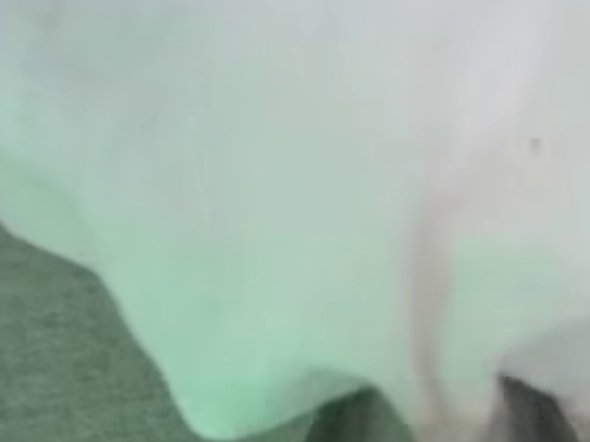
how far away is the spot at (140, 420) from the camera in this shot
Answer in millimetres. 116 mm.
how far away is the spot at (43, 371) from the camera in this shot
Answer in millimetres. 114 mm.
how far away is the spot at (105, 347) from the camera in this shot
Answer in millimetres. 114 mm.
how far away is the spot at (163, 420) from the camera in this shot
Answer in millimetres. 116 mm.
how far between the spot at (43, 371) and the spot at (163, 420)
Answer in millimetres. 18 mm.
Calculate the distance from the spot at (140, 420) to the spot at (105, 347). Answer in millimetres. 12 mm.
